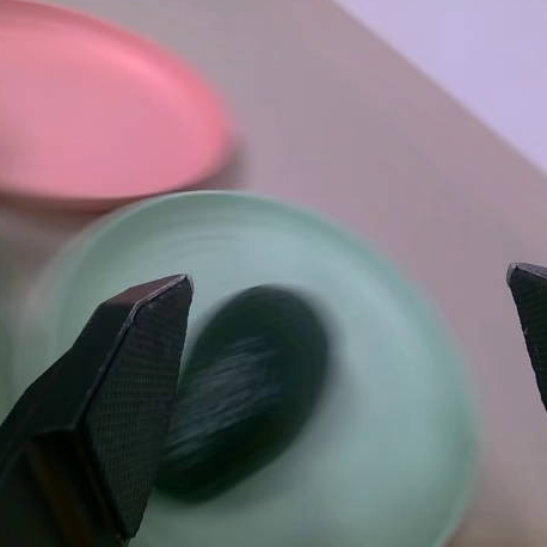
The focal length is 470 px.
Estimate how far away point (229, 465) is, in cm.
15.2
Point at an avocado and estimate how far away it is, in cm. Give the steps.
Pixel: (238, 388)
Endpoints: (209, 499), (286, 291)
Size in pixels = √((286 - 209)² + (499 - 291)²) = 222 px
Real size ≈ 8.0 cm
Depth = focal length × real size / size in pixels = 470 × 8.0 / 222 = 16.9 cm
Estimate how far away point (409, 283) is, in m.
0.272
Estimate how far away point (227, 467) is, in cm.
15.2
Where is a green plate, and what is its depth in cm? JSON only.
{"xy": [407, 393], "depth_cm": 23.1}
